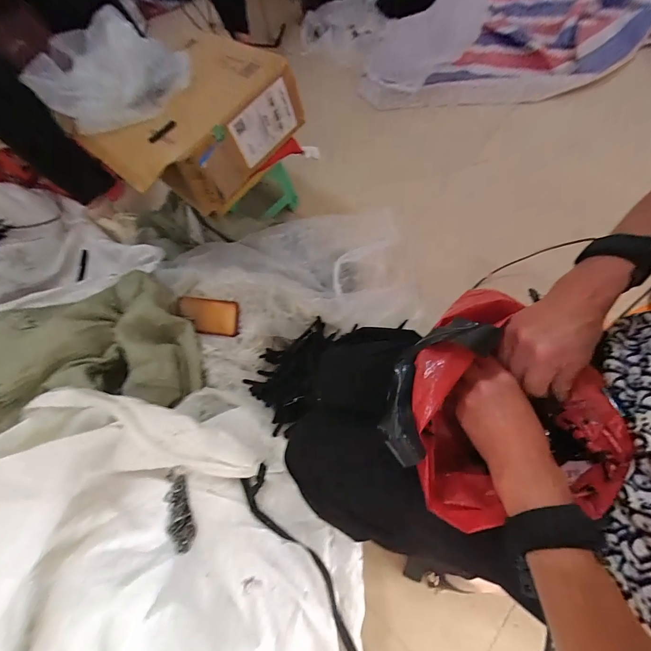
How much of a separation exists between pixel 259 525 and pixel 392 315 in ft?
1.57

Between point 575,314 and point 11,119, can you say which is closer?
point 575,314

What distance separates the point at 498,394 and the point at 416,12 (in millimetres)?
1241

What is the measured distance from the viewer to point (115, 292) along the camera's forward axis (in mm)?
689

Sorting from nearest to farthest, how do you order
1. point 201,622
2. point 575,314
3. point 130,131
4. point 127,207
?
1. point 575,314
2. point 201,622
3. point 130,131
4. point 127,207

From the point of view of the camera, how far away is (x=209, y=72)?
737 millimetres

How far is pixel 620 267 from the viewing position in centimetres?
30.1

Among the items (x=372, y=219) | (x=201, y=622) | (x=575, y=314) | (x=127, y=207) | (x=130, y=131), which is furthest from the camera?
(x=127, y=207)

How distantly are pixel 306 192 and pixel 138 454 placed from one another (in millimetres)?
973

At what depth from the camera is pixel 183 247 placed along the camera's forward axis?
90.5 centimetres

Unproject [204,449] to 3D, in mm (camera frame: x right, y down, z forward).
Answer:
(-204, 209, 550)

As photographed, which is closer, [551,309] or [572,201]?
[551,309]

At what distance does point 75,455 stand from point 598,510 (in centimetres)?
66.9

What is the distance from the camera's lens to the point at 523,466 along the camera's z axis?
268 mm

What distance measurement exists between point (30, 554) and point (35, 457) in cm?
12.9

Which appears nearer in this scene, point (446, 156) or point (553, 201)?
point (446, 156)

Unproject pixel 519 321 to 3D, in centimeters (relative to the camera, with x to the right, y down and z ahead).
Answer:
(18.5, -0.4, 31.9)

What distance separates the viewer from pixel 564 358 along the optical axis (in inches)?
11.24

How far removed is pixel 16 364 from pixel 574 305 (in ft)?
2.75

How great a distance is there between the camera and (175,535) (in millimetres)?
563

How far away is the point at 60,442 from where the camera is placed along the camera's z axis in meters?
0.51

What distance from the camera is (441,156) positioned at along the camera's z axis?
1.25 m

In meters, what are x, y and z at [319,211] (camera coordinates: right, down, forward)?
(-0.024, -0.445, 1.287)
